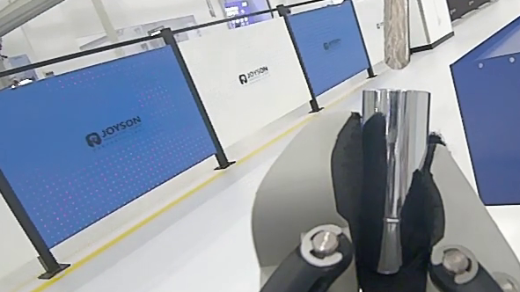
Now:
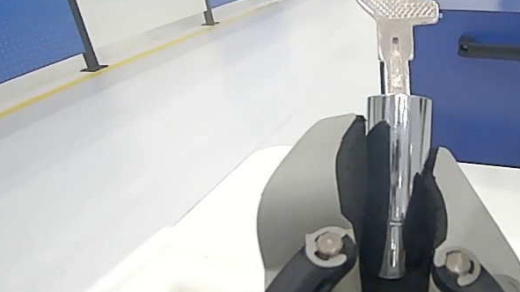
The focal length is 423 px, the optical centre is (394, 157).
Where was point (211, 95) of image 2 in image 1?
hidden
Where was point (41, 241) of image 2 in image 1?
out of view
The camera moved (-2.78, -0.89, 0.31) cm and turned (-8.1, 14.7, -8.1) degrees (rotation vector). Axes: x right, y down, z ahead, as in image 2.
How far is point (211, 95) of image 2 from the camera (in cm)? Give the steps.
Same point in image 1: hidden, so can't triangulate
Depth: about 257.5 cm
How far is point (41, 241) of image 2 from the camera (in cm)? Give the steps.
Same point in image 1: out of view, so can't triangulate
Depth: about 144.2 cm
